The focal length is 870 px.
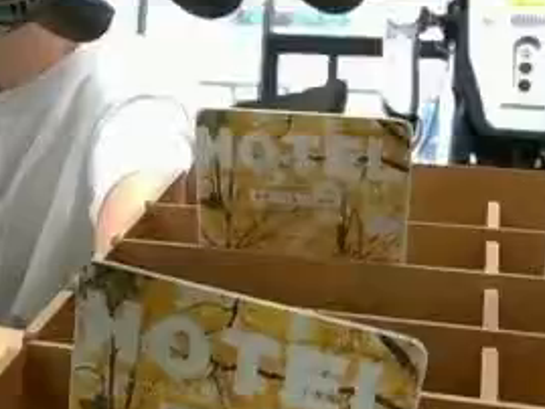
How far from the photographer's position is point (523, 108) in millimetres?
1425

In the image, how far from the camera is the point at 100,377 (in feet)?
0.399

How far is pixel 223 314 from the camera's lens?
11.5cm

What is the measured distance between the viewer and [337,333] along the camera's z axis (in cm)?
11.3

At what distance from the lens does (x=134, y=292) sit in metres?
0.116

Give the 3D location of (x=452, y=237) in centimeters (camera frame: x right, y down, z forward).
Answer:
(4.3, 0.8, 21.5)

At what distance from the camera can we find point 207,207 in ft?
0.688

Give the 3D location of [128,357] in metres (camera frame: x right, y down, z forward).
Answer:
(-0.020, 0.021, 0.120)

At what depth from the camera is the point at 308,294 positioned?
0.663 ft

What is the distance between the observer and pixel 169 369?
0.390 feet

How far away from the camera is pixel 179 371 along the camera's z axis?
0.119 meters
